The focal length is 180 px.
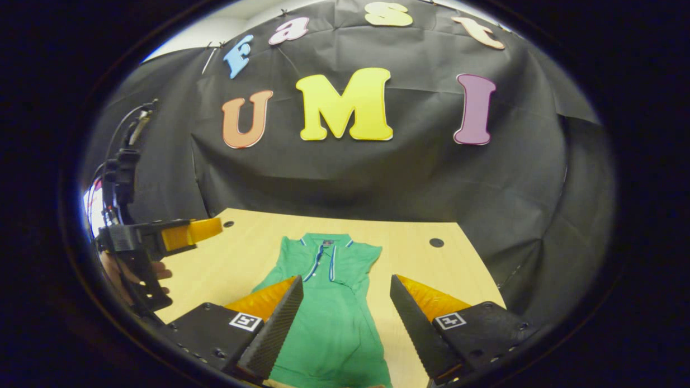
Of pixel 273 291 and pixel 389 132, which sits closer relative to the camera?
pixel 273 291

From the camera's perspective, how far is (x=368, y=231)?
25.02 inches

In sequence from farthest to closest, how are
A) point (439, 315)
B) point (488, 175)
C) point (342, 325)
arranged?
point (488, 175) → point (342, 325) → point (439, 315)

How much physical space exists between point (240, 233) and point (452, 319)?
0.710m

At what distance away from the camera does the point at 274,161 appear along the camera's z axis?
0.718 metres

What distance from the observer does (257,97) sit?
61.2 centimetres

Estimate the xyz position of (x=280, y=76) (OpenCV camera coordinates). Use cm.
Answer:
(-26.9, -56.1, 55.3)

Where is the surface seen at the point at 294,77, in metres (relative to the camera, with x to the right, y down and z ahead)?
(-0.198, -0.525, 0.546)

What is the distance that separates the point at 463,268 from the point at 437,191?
343mm

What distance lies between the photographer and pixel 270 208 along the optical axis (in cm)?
84.2

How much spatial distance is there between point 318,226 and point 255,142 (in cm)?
49.8

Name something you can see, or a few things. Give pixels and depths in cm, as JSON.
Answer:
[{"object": "wooden table", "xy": [423, 269], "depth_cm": 42.8}, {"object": "green polo shirt", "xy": [334, 324], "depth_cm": 27.3}]

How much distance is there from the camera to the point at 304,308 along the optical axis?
0.311 meters

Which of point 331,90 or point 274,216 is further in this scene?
point 274,216

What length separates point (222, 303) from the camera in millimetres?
279

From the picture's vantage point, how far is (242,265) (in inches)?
16.88

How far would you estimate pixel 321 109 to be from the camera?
585 mm

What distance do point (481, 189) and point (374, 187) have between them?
0.440 m
